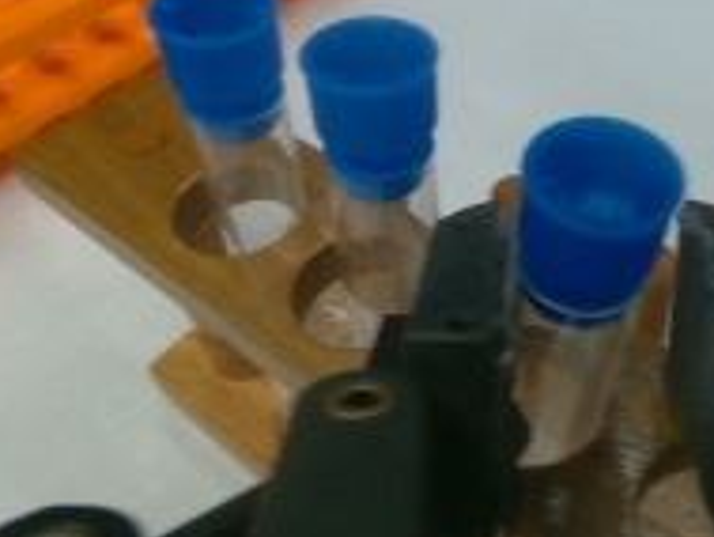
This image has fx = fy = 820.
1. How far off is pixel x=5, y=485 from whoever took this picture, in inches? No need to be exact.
9 in.
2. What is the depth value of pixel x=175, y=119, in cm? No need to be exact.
It's 16 cm away.
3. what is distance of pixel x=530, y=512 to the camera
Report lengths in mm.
Estimated at 85 mm.
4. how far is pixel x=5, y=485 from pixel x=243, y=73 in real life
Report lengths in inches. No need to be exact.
Around 6 in.
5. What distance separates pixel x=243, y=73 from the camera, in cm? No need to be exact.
Its depth is about 11 cm.
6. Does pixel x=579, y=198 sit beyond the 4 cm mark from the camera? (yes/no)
yes
